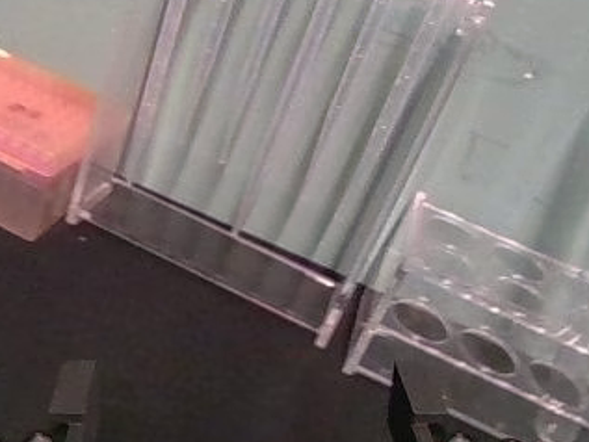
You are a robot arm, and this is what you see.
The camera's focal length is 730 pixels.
the spot at pixel x=121, y=429 or the spot at pixel x=71, y=268 nearer to camera the spot at pixel x=121, y=429
Work out how far the spot at pixel x=563, y=290 is from the camera's viewpoint. 41.5 cm
I'd like to know the distance between the spot at pixel x=71, y=268 and the spot at pixel x=532, y=260. 24.6 cm
Taking 75 cm as the threshold, is the spot at pixel x=532, y=260 beyond it from the camera? Reply YES or NO. NO
How far is it from the spot at pixel x=121, y=429 over to the spot at pixel x=363, y=364? 13.2 cm
